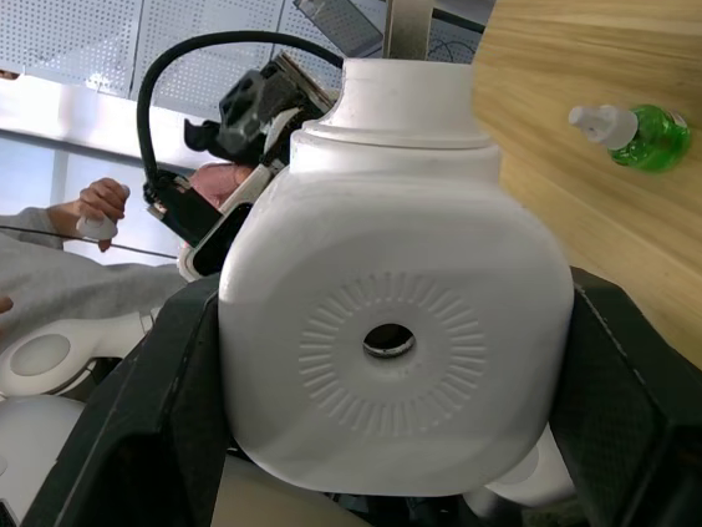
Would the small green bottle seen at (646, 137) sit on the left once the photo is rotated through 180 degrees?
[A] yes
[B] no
[A]
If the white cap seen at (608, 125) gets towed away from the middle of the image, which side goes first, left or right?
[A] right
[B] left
[A]
